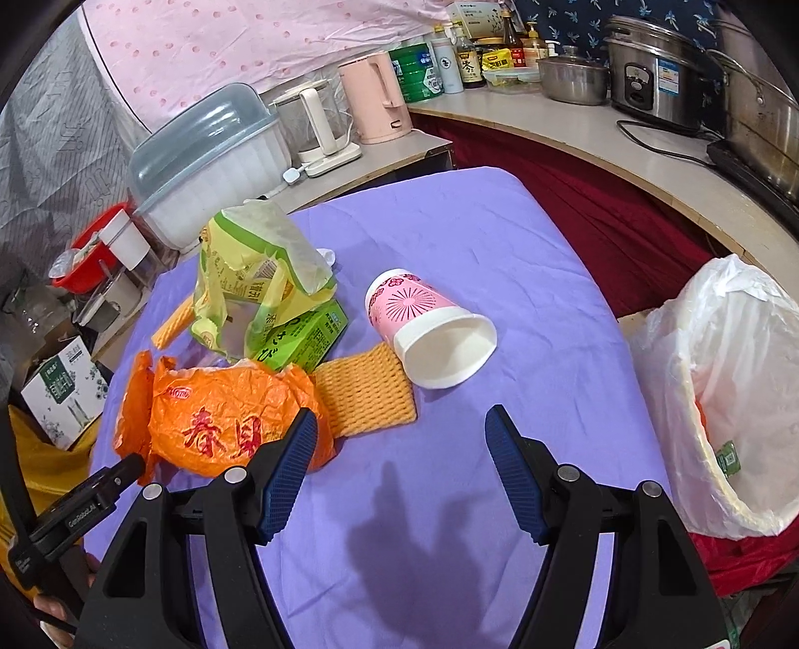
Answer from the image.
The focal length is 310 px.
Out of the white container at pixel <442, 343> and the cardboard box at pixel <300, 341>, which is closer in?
Comparing the white container at pixel <442, 343> with the cardboard box at pixel <300, 341>, the nearer to the camera is the white container.
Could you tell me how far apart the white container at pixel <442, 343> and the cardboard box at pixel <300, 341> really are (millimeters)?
The Euclidean distance from the white container at pixel <442, 343> to the cardboard box at pixel <300, 341> measures 113 mm.
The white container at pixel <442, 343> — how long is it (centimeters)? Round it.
The longest measurement of the white container at pixel <442, 343> is around 10 cm.
